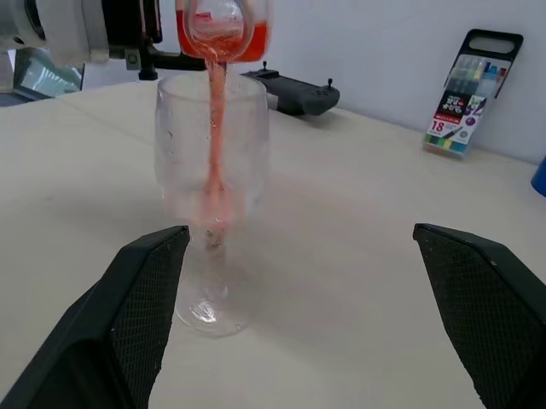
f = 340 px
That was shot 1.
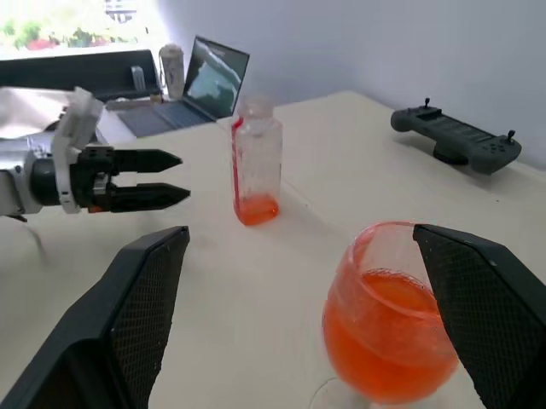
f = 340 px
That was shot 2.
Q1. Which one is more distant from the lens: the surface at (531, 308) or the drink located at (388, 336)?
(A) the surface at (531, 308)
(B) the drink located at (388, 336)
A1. B

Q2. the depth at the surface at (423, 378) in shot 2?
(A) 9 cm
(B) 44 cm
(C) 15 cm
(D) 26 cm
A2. C

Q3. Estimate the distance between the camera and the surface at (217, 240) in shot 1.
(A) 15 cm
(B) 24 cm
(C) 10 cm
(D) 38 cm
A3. B

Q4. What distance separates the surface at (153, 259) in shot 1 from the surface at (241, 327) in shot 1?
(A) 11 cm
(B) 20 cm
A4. B

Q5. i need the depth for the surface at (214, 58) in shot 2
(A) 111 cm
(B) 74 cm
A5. A

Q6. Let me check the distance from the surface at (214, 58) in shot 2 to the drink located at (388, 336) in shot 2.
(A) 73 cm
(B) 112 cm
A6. B

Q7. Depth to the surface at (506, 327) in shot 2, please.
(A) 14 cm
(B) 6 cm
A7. B

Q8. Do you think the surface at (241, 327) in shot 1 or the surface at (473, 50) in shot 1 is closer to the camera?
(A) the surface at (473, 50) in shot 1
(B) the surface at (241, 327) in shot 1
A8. B

